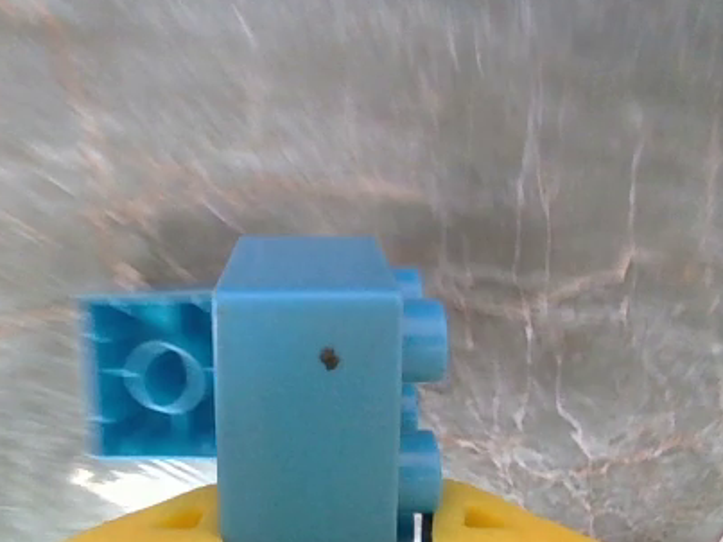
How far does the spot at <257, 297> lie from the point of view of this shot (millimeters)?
I'd estimate 72 mm.
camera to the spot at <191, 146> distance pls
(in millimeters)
151 mm, roughly.
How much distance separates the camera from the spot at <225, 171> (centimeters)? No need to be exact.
Roughly 15 cm from the viewpoint.
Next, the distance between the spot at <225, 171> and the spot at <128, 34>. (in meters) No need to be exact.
I'd say 0.04 m.
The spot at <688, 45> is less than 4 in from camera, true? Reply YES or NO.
NO
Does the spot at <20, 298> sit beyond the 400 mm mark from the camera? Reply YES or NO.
NO
